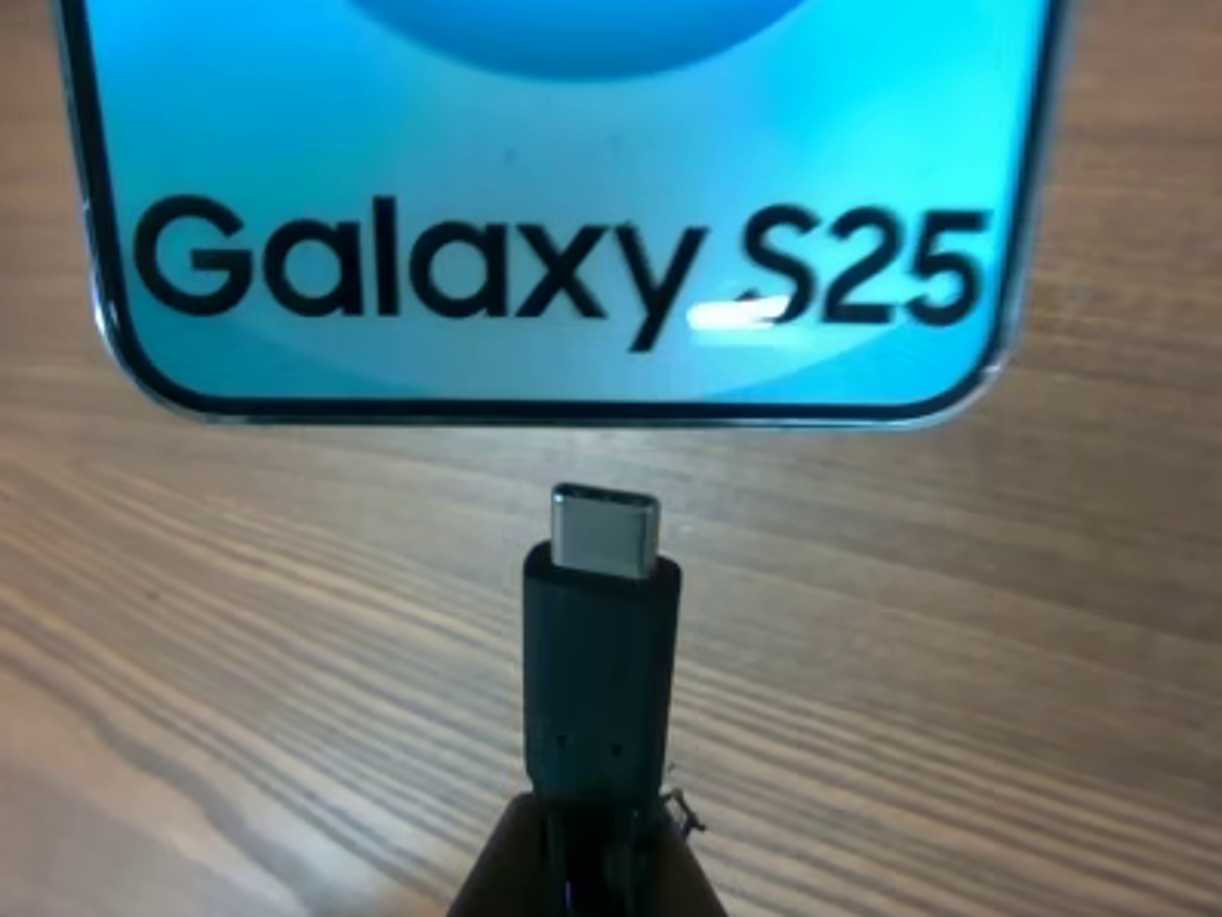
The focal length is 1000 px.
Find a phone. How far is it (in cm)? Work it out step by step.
Location: (527, 173)
Endpoints: (81, 173), (1038, 173)
Size in pixels = 1038 - 81 = 957 px
True size: about 6.7 cm
Depth = focal length * true size / size in pixels = 1000 * 6.7 / 957 = 7.0 cm
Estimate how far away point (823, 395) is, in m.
0.077
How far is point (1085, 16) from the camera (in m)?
0.296
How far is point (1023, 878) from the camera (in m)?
0.276
